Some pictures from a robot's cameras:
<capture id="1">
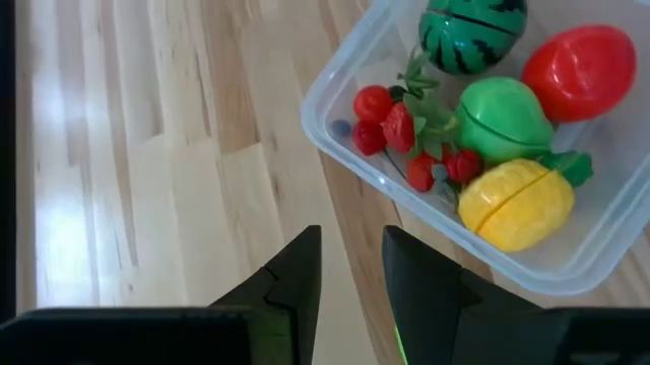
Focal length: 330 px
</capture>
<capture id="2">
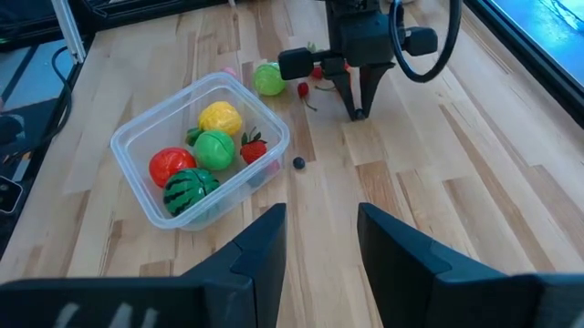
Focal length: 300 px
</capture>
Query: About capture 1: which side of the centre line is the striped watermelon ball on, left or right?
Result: Right
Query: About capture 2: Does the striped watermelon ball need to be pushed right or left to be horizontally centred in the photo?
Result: Right
